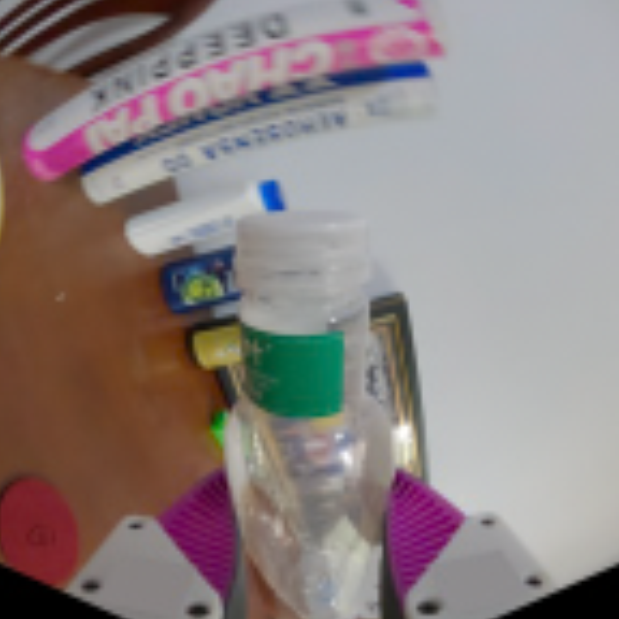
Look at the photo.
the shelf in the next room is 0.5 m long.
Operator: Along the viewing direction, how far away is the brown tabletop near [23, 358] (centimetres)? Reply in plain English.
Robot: Roughly 23.4 centimetres from the viewpoint.
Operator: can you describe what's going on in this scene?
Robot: a gripper with purple fingers is holding a clear plastic bottle with a green label. behind it, several boxes and tubes are lined up, including a pink and white one, near where a brown surface meets a white one. a round red object sits off to the left.
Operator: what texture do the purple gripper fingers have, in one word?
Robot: ridged
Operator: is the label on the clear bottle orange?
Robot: no, the label on the bottle is green.
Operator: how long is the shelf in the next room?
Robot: the shelf in the next room is 0.5 m long.
